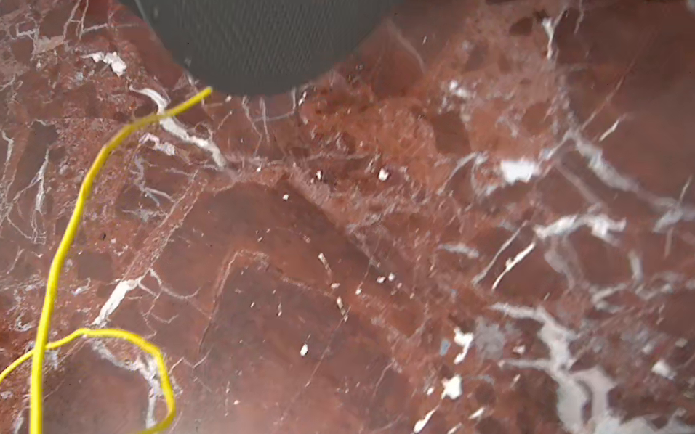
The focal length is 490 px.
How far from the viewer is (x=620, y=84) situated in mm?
312

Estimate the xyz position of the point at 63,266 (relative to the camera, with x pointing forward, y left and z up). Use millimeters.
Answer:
(340, 210, -35)

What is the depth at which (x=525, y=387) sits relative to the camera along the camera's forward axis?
9.91 inches

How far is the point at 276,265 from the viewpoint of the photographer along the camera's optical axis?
307 mm

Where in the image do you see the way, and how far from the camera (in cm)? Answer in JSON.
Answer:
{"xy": [59, 271], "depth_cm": 33.9}

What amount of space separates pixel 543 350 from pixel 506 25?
0.661ft

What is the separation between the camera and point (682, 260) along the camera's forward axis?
26.4 centimetres

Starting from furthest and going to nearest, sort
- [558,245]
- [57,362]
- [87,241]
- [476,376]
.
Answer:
1. [87,241]
2. [57,362]
3. [558,245]
4. [476,376]

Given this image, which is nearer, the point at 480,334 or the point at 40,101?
the point at 480,334

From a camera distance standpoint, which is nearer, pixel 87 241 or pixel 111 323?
pixel 111 323

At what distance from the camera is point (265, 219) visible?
0.32 meters

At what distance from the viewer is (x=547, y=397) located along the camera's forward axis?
0.25m

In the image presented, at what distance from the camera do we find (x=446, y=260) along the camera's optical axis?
287 mm

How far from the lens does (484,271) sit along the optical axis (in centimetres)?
28.0

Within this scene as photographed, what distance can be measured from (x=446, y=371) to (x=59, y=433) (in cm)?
24.2

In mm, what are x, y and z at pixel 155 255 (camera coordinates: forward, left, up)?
(328, 134, -26)

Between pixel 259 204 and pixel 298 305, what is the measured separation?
0.245ft

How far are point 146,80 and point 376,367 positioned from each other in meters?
0.29
